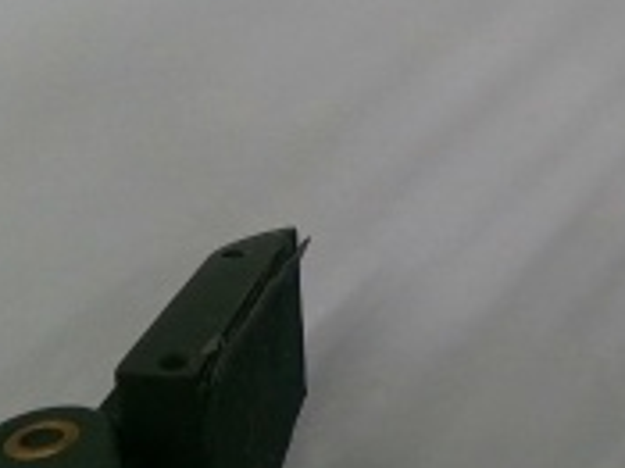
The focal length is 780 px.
Input: how about point 1,455, is it farther than 40 millimeters from the camera
True or false?
Output: true
Input: Point 494,266 is less than 170 millimeters from camera, true? True or false?
Output: true
Input: From where this photo was taken, how far away is point 616,337? No need to be exact.
Output: The picture puts point 616,337 at a depth of 120 millimeters.
